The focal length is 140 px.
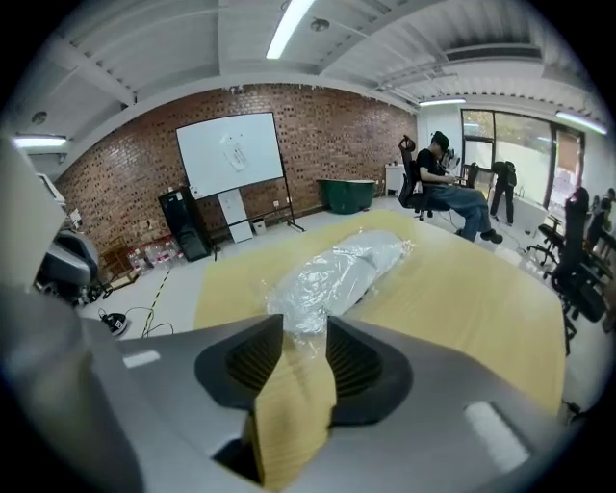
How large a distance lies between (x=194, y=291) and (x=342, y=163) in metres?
3.181

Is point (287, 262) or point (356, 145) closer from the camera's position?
point (287, 262)

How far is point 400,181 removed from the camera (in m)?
3.068

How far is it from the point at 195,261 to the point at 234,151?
5.297ft

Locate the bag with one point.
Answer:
(337, 274)

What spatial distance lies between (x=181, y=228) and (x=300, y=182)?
203.2 cm

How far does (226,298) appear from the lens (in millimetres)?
233

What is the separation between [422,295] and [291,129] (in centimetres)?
276.2

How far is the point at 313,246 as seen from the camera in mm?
347

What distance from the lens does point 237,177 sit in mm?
1583

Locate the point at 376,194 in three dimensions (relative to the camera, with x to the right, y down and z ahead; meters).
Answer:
(1.764, -1.212, 3.350)

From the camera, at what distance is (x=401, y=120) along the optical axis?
2827mm

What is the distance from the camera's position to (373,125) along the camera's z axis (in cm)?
259.2

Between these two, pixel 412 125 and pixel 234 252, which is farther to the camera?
pixel 412 125

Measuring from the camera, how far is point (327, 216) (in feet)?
8.724

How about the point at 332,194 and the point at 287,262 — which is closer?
the point at 287,262

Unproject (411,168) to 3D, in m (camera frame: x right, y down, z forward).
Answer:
(1.167, -0.838, 1.305)

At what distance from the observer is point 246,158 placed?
5.107 ft
